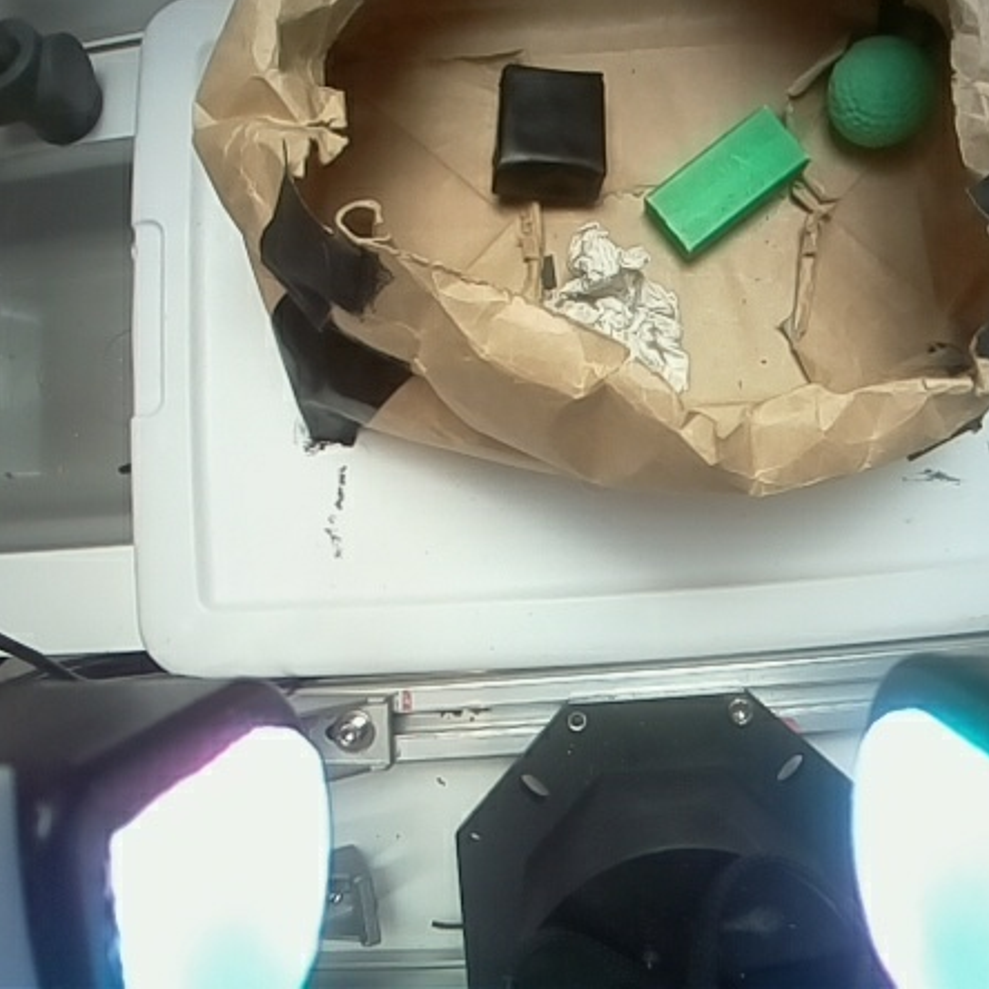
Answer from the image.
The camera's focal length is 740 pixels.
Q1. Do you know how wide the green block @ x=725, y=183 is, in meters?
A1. The green block @ x=725, y=183: about 0.032 m.

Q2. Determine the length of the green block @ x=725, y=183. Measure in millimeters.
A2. About 65 mm, I think.

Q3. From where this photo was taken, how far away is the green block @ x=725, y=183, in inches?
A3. I'd estimate 11.4 in.

